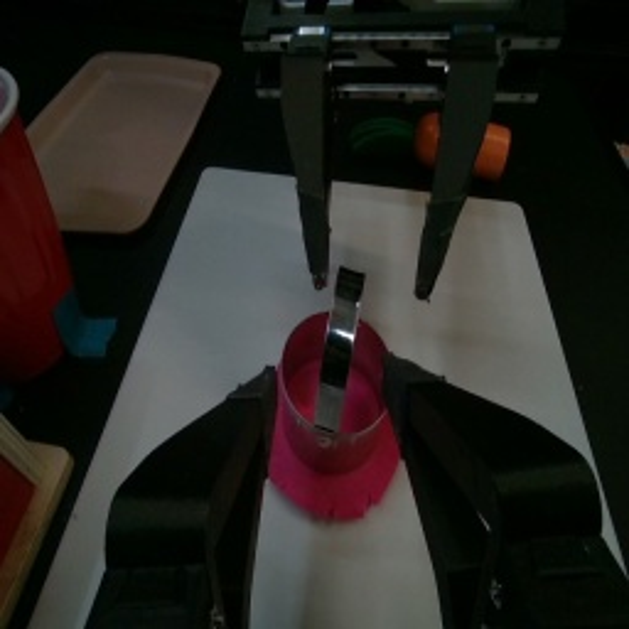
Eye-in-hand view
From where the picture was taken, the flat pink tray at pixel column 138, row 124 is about 14.6 inches away.
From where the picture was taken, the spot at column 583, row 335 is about 10.2 inches away.
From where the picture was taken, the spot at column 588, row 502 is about 2.8 inches away.
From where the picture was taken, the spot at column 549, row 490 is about 2.8 inches away.
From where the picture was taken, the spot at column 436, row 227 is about 7.0 inches away.
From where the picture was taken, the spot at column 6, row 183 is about 6.4 inches away.
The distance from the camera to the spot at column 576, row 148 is 14.7 inches.
